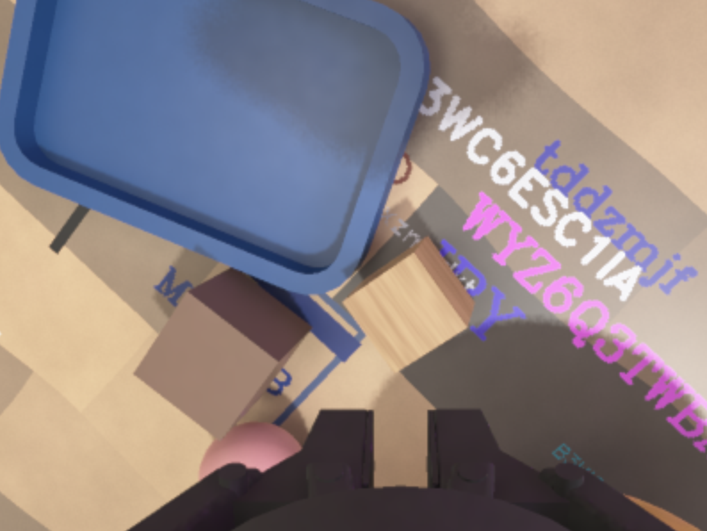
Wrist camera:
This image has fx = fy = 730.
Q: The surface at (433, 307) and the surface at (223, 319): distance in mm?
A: 68 millimeters.
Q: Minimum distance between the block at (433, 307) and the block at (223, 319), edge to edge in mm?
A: 27 millimeters.
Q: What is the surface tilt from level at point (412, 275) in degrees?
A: 0 degrees.
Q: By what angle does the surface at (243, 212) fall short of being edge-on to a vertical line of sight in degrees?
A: 90 degrees.
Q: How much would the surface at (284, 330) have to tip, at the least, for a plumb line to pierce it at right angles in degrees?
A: 90 degrees.
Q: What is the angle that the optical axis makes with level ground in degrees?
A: 71 degrees.
